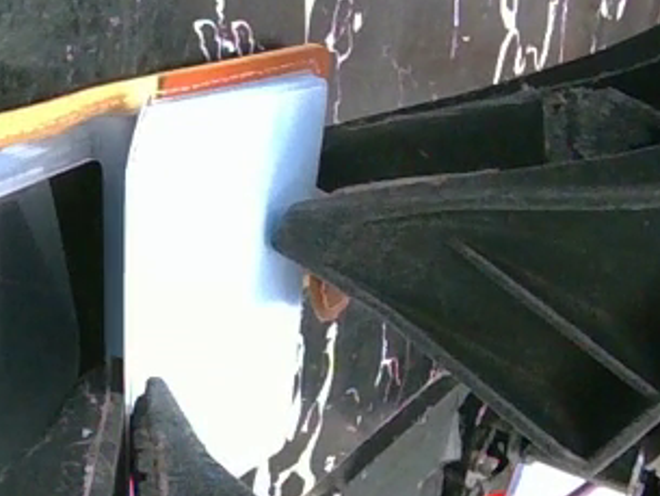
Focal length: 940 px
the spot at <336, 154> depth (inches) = 8.8
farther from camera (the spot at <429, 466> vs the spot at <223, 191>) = spot at <429, 466>
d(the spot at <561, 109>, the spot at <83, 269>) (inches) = 4.4
